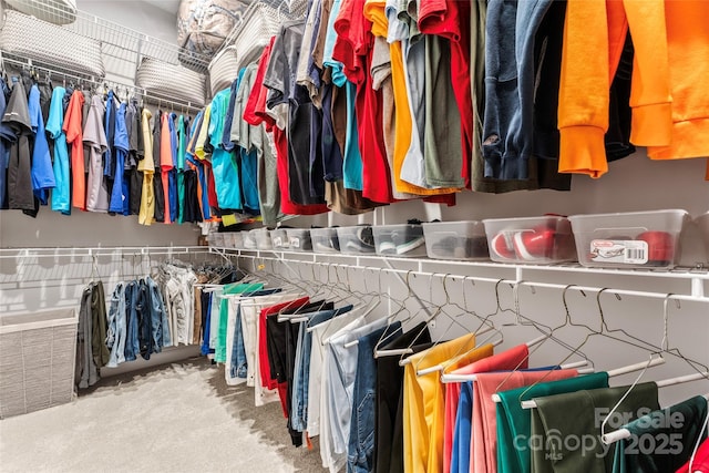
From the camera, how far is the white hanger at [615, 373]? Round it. Approx. 93 cm
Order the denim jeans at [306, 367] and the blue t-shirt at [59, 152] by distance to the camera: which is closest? The denim jeans
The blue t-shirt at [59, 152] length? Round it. Approx. 76 cm
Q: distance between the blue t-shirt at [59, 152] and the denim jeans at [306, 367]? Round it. Approx. 207 cm
